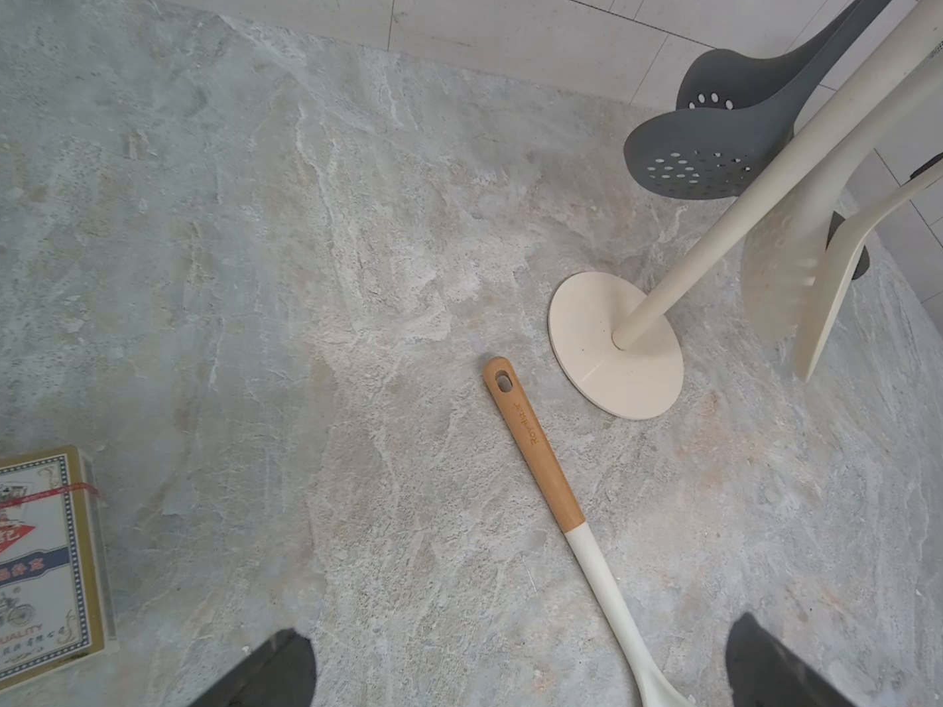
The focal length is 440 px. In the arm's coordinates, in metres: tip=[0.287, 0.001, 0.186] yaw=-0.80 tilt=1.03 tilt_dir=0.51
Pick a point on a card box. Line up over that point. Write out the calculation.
Card box: at (2, 573)
Going straight down, the gripper lands at: (398, 650)
Offset right in the picture ≈ -0.164 m
Offset up in the picture ≈ 0.026 m
Picture right, in the arm's axes = (cos(yaw), sin(yaw)) = (cos(-0.80), sin(-0.80)) = (0.697, -0.717)
Picture up, in the arm's axes = (-sin(yaw), cos(yaw)) = (0.717, 0.697)
Move = offset right * picture right + offset up * picture up = -0.164 * (0.697, -0.717) + 0.026 * (0.717, 0.697) = (-0.096, 0.136) m
New position = tip + move = (0.287, 0.001) + (-0.096, 0.136) = (0.191, 0.137) m
Distance to move = sqrt((-0.096)^2 + 0.136^2) = 0.166 m
Lined up before moving (within 0.02 m)? 0.166 >= 0.02, so no
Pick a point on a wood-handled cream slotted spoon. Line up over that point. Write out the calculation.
Wood-handled cream slotted spoon: at (542, 455)
Going straight down, the gripper lands at: (398, 650)
Offset right in the picture ≈ 0.079 m
Offset up in the picture ≈ 0.107 m
Picture right, in the arm's axes = (cos(yaw), sin(yaw)) = (cos(-0.80), sin(-0.80)) = (0.697, -0.717)
Picture up, in the arm's axes = (-sin(yaw), cos(yaw)) = (0.717, 0.697)
Move = offset right * picture right + offset up * picture up = 0.079 * (0.697, -0.717) + 0.107 * (0.717, 0.697) = (0.132, 0.018) m
New position = tip + move = (0.287, 0.001) + (0.132, 0.018) = (0.419, 0.019) m
Distance to move = sqrt(0.132^2 + 0.018^2) = 0.133 m
Lined up before moving (within 0.02 m)? 0.133 >= 0.02, so no
